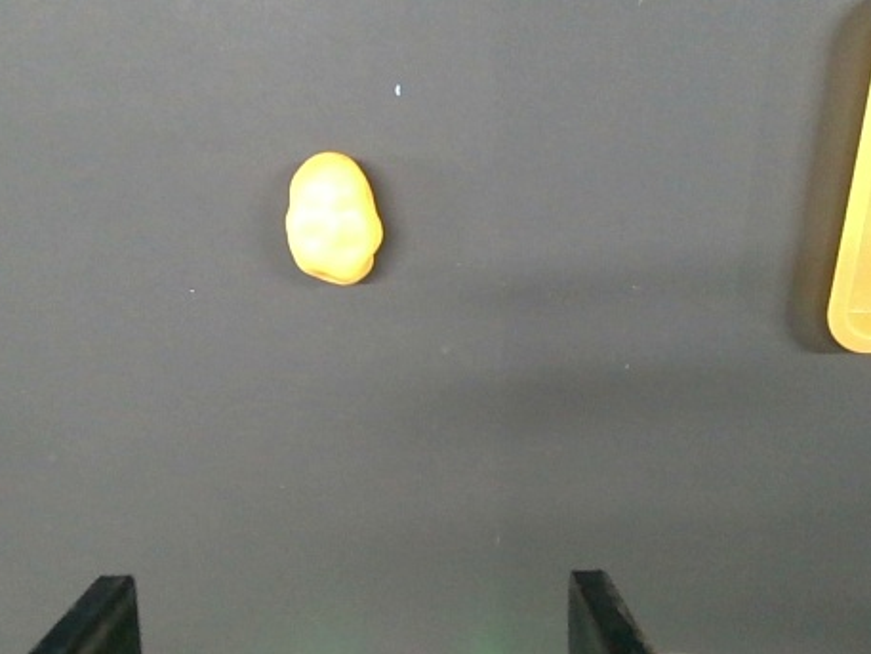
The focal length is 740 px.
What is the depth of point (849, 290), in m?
0.554
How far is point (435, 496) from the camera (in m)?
0.640
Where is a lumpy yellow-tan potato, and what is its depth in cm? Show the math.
Location: (334, 229)
Endpoints: (334, 153), (334, 283)
Apparent span = 283 - 153 = 130 px
Physical span ≈ 9.1 cm
Depth = focal length * physical span / apparent span = 740 * 9.1 / 130 = 51.8 cm
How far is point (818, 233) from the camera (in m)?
0.563
